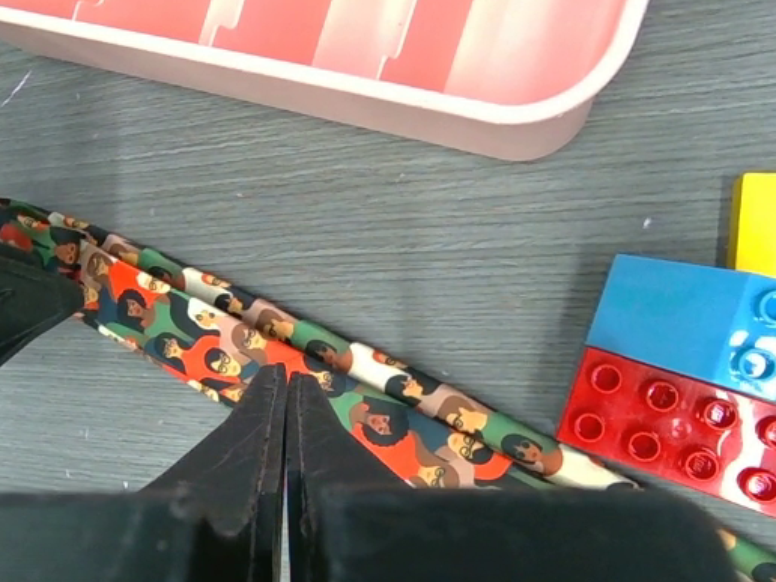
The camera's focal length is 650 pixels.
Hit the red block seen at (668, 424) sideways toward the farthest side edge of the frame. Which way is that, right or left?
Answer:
Left
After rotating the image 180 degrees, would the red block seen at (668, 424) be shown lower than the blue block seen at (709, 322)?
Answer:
No
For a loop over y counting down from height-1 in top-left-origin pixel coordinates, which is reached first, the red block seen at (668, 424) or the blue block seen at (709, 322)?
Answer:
The red block
